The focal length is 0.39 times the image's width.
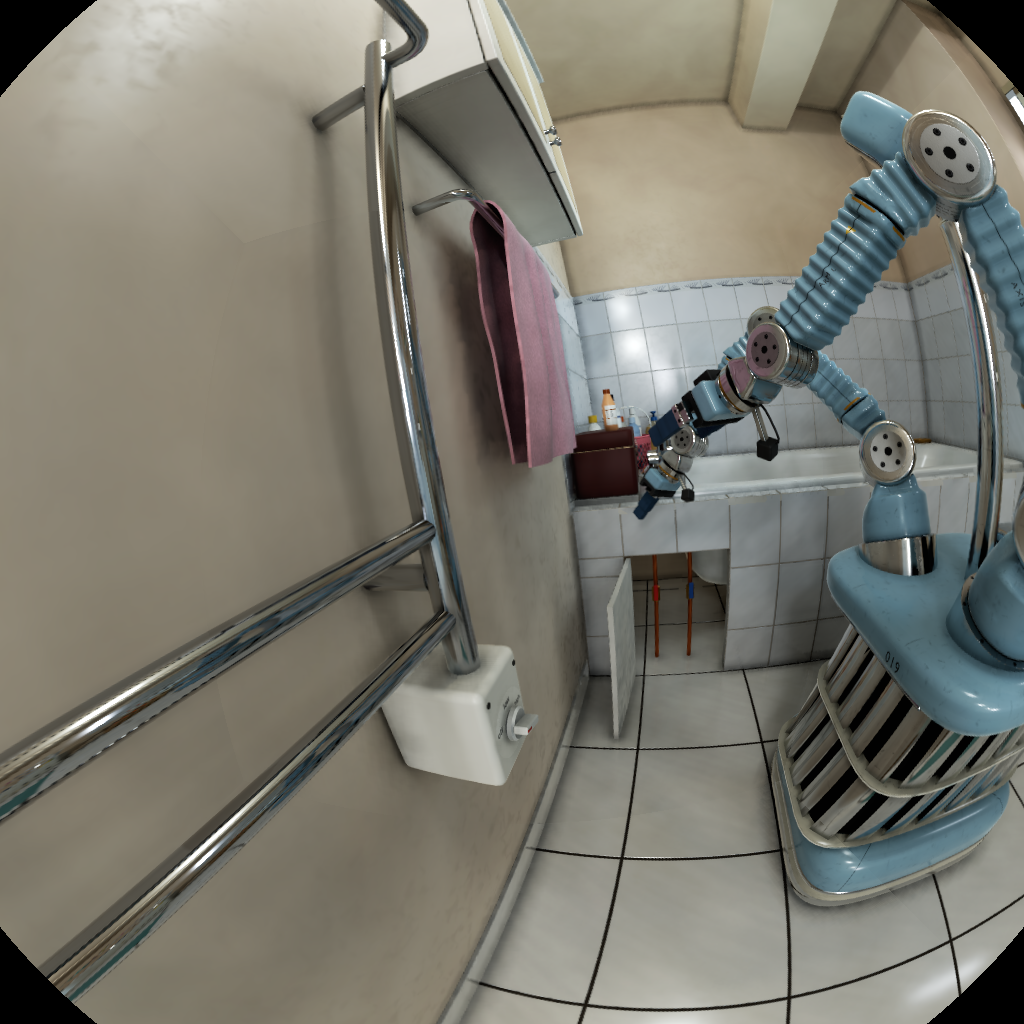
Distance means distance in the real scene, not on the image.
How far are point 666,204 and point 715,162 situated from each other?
1.311ft

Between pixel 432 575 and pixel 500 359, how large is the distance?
35.0 centimetres

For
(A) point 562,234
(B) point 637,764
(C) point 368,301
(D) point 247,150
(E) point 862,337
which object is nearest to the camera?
(D) point 247,150

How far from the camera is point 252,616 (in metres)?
0.13

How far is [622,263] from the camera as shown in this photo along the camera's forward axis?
1.52 meters

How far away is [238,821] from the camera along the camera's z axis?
0.10 metres

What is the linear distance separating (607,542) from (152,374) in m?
1.06

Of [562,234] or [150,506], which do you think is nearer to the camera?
[150,506]

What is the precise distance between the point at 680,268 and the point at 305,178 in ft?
5.67

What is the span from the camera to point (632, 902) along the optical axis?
0.44 metres

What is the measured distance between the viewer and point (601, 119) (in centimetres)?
129.7

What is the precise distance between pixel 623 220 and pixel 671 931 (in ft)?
7.71

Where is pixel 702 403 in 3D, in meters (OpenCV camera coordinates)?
(0.247, -0.141, 0.462)

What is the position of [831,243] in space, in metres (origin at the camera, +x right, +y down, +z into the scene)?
(0.319, -0.268, 0.239)

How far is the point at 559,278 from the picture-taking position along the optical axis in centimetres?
141.1

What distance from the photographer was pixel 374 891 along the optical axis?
0.23 m

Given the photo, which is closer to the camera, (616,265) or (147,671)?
(147,671)

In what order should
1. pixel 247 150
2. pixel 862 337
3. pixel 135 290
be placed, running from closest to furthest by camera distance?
1. pixel 135 290
2. pixel 247 150
3. pixel 862 337

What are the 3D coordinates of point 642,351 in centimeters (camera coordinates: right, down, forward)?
(57.8, -71.1, 159.8)

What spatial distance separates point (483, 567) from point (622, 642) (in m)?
0.55

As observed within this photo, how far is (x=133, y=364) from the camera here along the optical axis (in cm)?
13.2

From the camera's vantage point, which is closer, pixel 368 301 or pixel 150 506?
pixel 150 506

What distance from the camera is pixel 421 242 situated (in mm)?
425
